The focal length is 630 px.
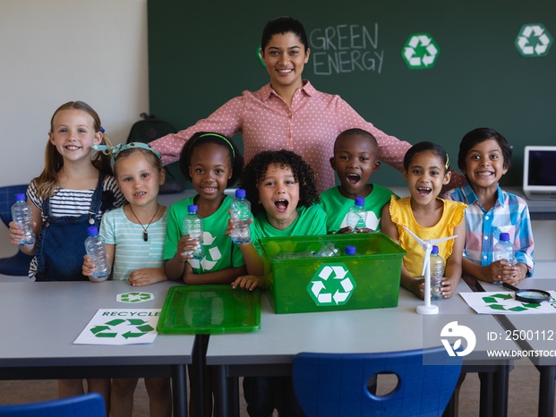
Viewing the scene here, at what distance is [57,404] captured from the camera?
1260mm

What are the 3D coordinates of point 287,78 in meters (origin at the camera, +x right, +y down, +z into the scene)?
(0.04, -0.54, 2.61)

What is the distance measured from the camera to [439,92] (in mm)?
4412

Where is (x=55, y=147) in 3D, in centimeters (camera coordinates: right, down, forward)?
(-88, -24, 250)

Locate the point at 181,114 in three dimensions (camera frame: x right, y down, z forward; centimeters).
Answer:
(-67, -66, 440)

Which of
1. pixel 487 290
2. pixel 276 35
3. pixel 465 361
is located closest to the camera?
pixel 465 361

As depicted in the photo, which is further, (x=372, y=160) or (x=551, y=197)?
(x=551, y=197)

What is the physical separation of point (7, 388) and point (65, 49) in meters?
2.37

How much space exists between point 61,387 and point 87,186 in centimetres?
78

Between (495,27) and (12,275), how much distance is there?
3528 mm

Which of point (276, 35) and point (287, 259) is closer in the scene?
point (287, 259)

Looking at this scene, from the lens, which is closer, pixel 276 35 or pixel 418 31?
pixel 276 35

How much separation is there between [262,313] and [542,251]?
11.2 ft

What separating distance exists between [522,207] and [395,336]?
0.98 meters

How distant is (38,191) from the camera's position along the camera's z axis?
2.44 meters

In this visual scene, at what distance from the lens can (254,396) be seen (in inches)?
86.2

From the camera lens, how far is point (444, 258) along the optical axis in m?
2.26

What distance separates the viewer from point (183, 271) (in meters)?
2.28

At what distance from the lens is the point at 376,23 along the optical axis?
432 cm

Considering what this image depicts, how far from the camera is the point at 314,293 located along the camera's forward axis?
191 cm

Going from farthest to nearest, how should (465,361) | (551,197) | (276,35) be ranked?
(551,197), (276,35), (465,361)

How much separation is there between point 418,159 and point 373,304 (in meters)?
0.62

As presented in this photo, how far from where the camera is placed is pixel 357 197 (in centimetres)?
239
